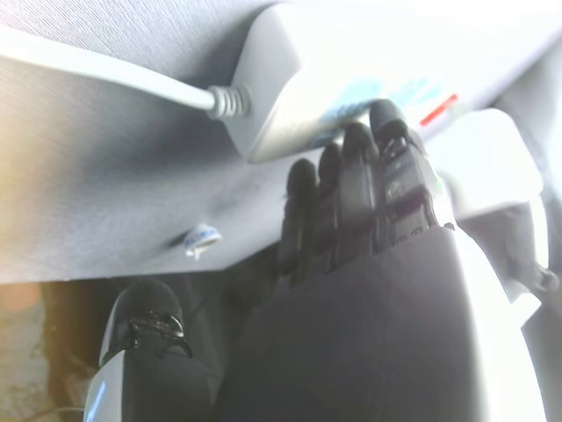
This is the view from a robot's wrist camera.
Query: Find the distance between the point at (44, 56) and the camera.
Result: Roughly 2.7 in.
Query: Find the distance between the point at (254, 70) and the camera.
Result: Roughly 4.5 in.
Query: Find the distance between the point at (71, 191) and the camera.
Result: Roughly 5.9 in.
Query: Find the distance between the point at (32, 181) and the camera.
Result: Roughly 5.1 in.
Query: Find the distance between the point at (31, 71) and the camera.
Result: Roughly 3.4 in.
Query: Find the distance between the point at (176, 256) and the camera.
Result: Roughly 14.9 in.
